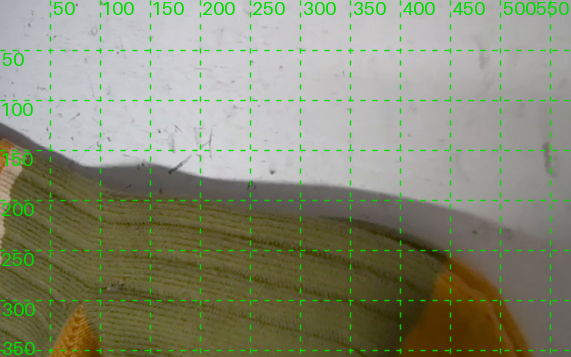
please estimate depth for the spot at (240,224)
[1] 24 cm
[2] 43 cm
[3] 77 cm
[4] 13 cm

4

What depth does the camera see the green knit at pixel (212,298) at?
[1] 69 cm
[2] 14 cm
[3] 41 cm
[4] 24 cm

2

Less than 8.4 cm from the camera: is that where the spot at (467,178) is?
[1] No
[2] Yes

1

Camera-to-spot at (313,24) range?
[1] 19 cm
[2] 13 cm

2

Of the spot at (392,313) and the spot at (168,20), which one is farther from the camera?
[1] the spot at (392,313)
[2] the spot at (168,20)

2

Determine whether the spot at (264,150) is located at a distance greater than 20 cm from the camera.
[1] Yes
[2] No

2

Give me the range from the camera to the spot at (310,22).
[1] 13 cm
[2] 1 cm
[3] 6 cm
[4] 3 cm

1

